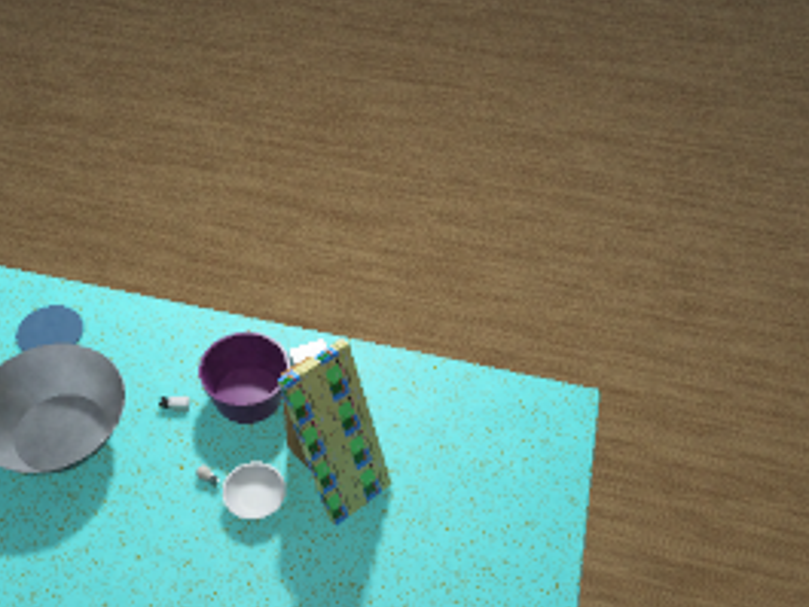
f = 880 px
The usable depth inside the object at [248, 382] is 0.060 m.
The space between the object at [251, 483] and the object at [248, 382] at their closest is 0.067 m.
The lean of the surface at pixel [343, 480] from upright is 23°.
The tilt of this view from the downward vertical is 41°.
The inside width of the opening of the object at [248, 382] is 0.115 m.
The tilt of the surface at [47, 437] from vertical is 90°.
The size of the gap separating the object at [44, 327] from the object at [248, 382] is 0.222 m.
